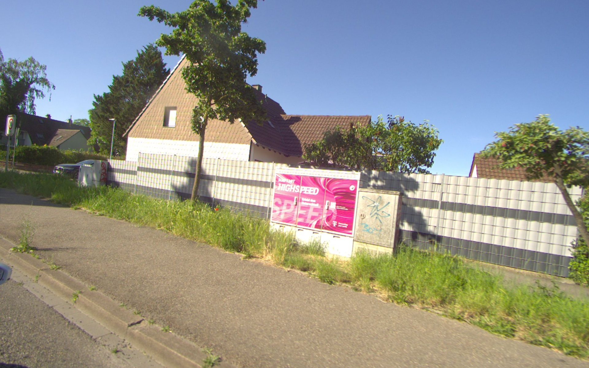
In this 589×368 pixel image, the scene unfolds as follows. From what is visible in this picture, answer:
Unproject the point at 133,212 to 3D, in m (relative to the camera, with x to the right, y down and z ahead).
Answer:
(-4.15, 0.50, 7.72)

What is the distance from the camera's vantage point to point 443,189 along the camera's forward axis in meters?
7.27

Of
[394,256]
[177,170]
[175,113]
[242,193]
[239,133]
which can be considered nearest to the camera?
[394,256]

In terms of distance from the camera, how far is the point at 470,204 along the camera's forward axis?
695cm

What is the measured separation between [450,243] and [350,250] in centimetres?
292

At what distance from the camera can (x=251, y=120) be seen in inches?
307

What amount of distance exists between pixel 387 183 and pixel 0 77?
5239 centimetres

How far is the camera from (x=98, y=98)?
38.1m

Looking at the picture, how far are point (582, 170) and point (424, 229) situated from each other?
3.90 m

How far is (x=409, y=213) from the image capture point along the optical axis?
25.1 ft

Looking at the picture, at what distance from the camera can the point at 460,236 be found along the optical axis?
7.04m

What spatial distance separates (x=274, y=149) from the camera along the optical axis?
16.2 metres

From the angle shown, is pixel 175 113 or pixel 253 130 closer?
pixel 253 130

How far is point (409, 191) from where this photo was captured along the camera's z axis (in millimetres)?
7682

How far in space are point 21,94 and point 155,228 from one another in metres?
49.0

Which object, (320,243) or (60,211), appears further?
(60,211)

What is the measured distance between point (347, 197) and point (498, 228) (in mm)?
3624

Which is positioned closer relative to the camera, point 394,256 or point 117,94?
point 394,256

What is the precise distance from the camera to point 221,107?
7.51 meters

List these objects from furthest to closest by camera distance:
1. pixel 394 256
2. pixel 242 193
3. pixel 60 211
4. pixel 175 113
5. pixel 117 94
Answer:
pixel 117 94
pixel 175 113
pixel 242 193
pixel 60 211
pixel 394 256

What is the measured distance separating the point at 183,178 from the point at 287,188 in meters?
7.02

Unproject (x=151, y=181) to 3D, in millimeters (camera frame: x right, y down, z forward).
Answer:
(-6330, -469, 13269)

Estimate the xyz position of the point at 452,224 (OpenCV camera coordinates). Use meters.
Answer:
(3.71, 0.74, 7.14)
